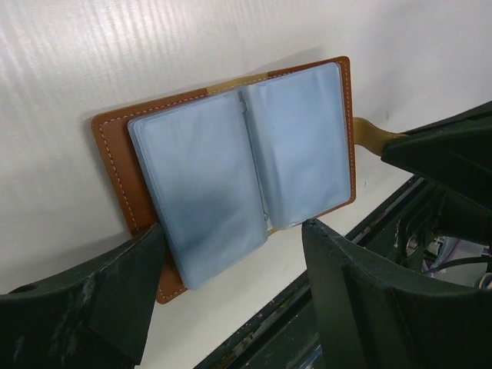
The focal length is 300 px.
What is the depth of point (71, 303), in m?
0.070
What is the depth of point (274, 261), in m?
0.219
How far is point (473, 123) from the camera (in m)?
0.165
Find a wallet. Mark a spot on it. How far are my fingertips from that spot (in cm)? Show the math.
Where the fingertips would meet: at (235, 226), depth ≈ 14.9 cm
Wallet: at (231, 161), depth ≈ 16.3 cm
Ahead = object depth − fingertip depth = 16.3 − 14.9 = 1.4 cm
Right of the fingertips ≈ -0.2 cm
Down from the fingertips ≈ -3.3 cm
Total distance = √(ahead² + right² + down²) = √(1.4² + (-0.2)² + (-3.3)²) = 3.6 cm
